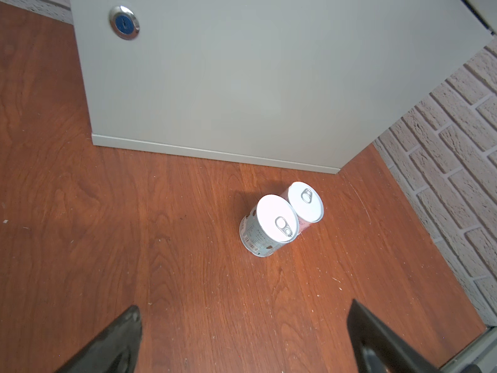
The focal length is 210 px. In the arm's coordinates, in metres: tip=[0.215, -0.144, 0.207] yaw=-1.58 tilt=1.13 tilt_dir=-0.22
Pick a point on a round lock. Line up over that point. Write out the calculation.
Round lock: at (124, 22)
Spot straight below the gripper: (173, 341)
Offset right in the image: about -0.118 m
Offset up in the image: about 0.232 m
Image right, in the arm's axes = (cos(yaw), sin(yaw)) = (cos(-1.58), sin(-1.58)) = (-0.009, -1.000)
Image up, in the arm's axes = (-sin(yaw), cos(yaw)) = (1.000, -0.009)
Move = offset right * image right + offset up * image up = -0.118 * (-0.009, -1.000) + 0.232 * (1.000, -0.009) = (0.233, 0.116) m
New position = tip + move = (0.215, -0.144) + (0.233, 0.116) = (0.448, -0.028) m
Length of the move = sqrt(0.233^2 + 0.116^2) = 0.260 m
Lined up before moving (within 0.02 m)? 0.260 >= 0.02, so no
